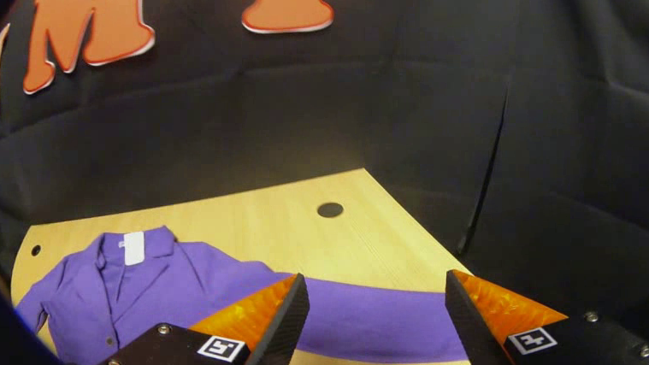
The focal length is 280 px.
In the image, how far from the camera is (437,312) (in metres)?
0.31

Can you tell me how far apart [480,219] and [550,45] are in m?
0.64

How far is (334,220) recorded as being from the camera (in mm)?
536

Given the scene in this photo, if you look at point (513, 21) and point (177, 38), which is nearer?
point (177, 38)

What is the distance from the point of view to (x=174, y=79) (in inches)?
15.66

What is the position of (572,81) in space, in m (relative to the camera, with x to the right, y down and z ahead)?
(0.531, -0.245, 0.372)

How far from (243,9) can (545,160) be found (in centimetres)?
75.5

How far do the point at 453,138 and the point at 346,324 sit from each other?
0.58 m

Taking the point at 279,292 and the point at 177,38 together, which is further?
the point at 177,38

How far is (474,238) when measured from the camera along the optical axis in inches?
33.18

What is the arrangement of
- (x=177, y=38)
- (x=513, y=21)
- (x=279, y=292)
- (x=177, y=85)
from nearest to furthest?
(x=279, y=292) → (x=177, y=38) → (x=177, y=85) → (x=513, y=21)

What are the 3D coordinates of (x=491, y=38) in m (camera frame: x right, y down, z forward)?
(0.390, -0.393, 0.483)

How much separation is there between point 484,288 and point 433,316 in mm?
260

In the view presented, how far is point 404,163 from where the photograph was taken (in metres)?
0.69

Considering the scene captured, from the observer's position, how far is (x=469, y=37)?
47.7 cm

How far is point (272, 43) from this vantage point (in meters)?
0.41

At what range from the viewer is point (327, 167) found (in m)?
0.65
